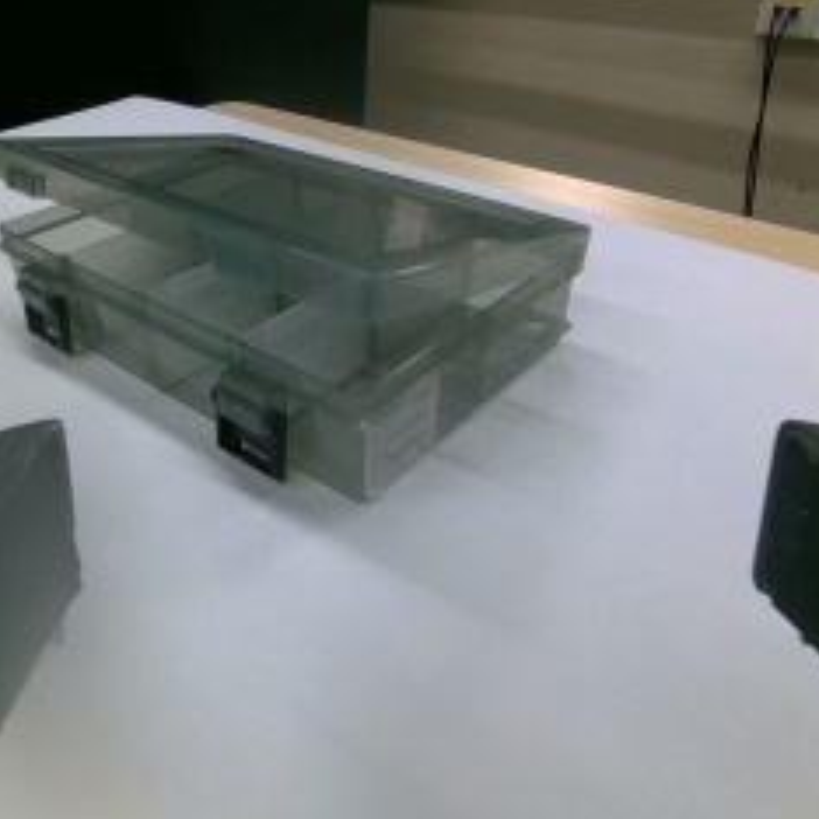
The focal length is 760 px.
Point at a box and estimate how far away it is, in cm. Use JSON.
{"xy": [229, 236], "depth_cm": 22.3}
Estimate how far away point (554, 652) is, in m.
0.185
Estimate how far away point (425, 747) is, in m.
0.166
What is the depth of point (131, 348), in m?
0.277
